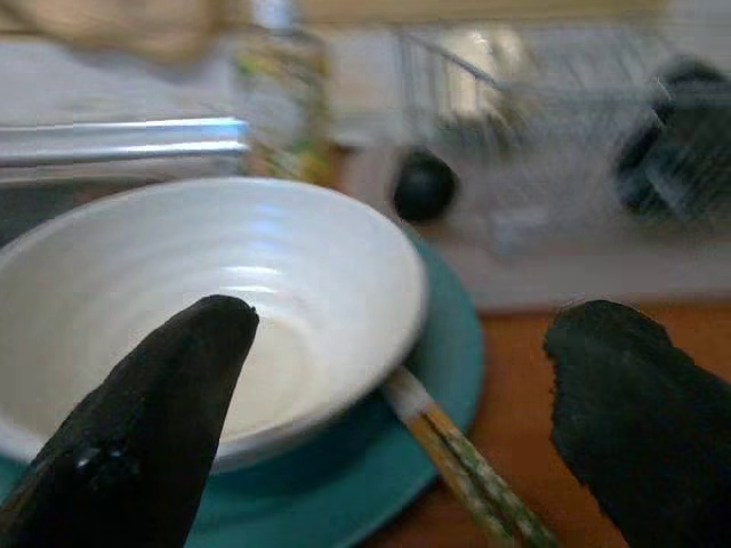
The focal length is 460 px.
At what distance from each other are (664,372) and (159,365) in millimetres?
76

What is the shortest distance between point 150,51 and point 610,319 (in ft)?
1.63

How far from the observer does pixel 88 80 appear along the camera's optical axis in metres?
0.47

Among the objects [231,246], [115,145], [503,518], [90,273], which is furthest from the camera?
[115,145]

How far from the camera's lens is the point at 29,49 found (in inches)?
17.94

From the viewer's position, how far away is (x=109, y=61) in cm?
46.4

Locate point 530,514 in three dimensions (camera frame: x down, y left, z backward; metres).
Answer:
(0.071, -0.049, -0.133)

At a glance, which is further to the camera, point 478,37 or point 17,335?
point 478,37

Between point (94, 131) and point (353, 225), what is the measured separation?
415 mm

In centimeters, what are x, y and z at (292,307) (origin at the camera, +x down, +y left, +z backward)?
(1.9, 3.6, -22.9)

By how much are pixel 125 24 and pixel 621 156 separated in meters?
0.45

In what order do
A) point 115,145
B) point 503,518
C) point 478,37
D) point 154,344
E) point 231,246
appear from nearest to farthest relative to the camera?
point 154,344
point 503,518
point 231,246
point 478,37
point 115,145

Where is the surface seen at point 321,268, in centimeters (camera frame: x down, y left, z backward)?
(0.0, 2.1, -22.6)

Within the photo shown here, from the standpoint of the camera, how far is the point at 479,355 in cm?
19.3

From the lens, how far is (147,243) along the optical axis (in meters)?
0.22

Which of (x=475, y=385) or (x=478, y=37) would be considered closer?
(x=475, y=385)

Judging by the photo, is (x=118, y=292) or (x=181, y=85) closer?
(x=118, y=292)

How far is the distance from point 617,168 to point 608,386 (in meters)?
0.29

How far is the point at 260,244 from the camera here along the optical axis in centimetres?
23.9

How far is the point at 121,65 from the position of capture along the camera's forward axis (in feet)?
1.53

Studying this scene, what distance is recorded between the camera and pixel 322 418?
0.438 feet

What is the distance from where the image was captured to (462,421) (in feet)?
0.55

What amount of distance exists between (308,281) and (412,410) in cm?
9.4
